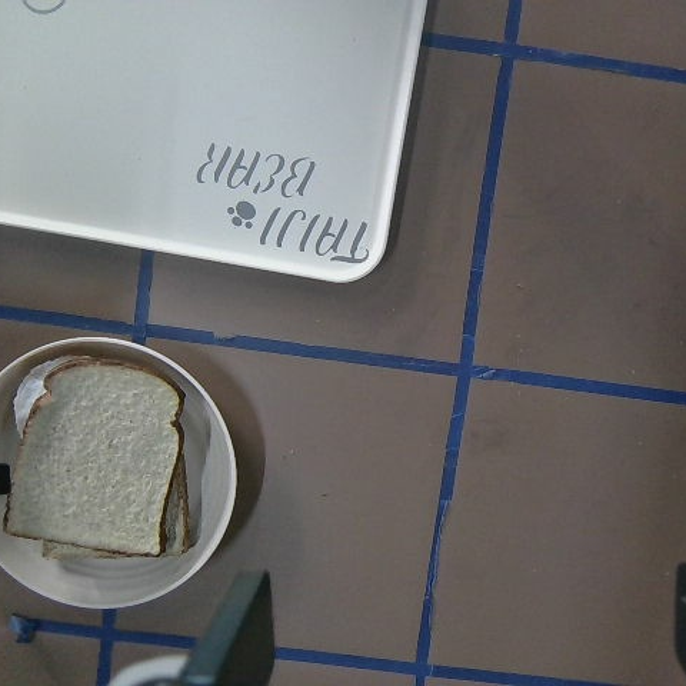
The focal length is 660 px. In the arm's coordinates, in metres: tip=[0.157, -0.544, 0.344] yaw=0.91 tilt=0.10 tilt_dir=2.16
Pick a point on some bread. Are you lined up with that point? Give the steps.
Bread: pixel (95, 478)
Going straight down, the gripper lands at: (423, 413)
Offset right in the image ~ -0.232 m
Offset up in the image ~ -0.035 m
Image right, in the arm's axes = (cos(yaw), sin(yaw)) = (cos(0.91), sin(0.91)) = (0.614, 0.790)
Image up, in the arm's axes = (-sin(yaw), cos(yaw)) = (-0.790, 0.614)
Move = offset right * image right + offset up * image up = -0.232 * (0.614, 0.790) + (-0.035) * (-0.790, 0.614) = (-0.115, -0.205) m
Target = tip + move = (0.157, -0.544) + (-0.115, -0.205) = (0.042, -0.749) m
Distance to move = sqrt((-0.115)**2 + (-0.205)**2) = 0.235 m
Lined up (within 0.02 m)? 0.235 >= 0.02, so no
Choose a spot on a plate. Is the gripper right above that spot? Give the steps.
Plate: pixel (136, 579)
Going straight down, the gripper lands at: (423, 413)
Offset right in the image ~ -0.218 m
Offset up in the image ~ -0.119 m
Image right, in the arm's axes = (cos(yaw), sin(yaw)) = (cos(0.91), sin(0.91)) = (0.614, 0.790)
Image up, in the arm's axes = (-sin(yaw), cos(yaw)) = (-0.790, 0.614)
Move = offset right * image right + offset up * image up = -0.218 * (0.614, 0.790) + (-0.119) * (-0.790, 0.614) = (-0.040, -0.245) m
Target = tip + move = (0.157, -0.544) + (-0.040, -0.245) = (0.117, -0.789) m
Distance to move = sqrt((-0.040)**2 + (-0.245)**2) = 0.248 m
Lined up (within 0.02 m)? 0.248 >= 0.02, so no
